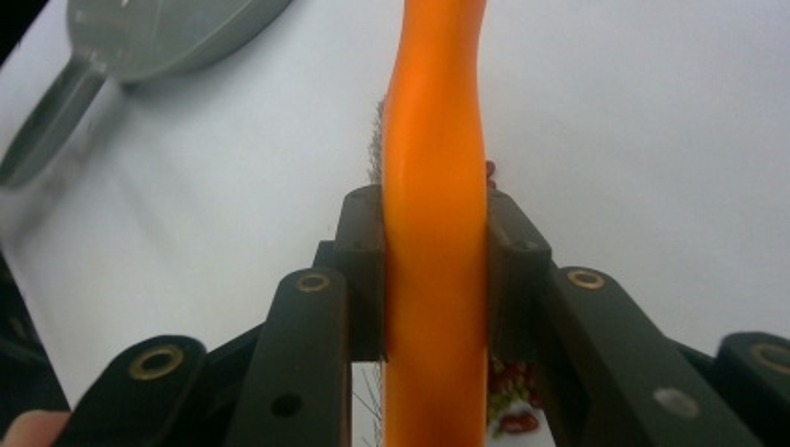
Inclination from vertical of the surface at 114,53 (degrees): 41
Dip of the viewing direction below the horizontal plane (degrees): 66
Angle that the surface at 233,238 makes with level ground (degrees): 0
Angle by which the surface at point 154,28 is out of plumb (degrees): 85
